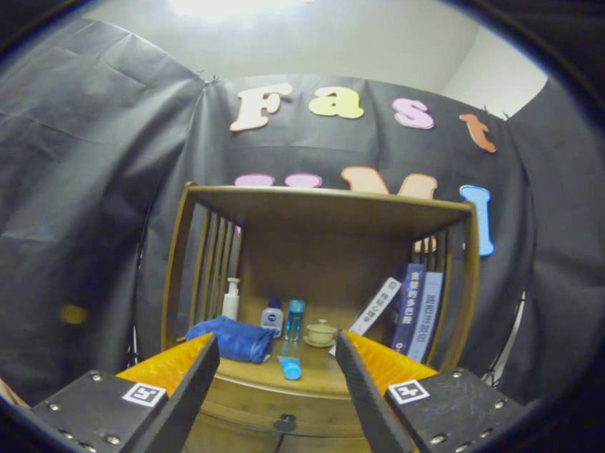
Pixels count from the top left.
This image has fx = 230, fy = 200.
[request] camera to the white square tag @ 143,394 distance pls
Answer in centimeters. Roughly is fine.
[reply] About 5 cm.
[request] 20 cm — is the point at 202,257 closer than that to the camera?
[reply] No.
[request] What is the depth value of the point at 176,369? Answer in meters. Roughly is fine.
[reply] About 0.08 m.
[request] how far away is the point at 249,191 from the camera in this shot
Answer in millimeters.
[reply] About 407 mm.
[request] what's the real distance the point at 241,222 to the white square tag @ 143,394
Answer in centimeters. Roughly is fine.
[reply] About 60 cm.
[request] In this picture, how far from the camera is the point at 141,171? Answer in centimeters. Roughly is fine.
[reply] About 67 cm.
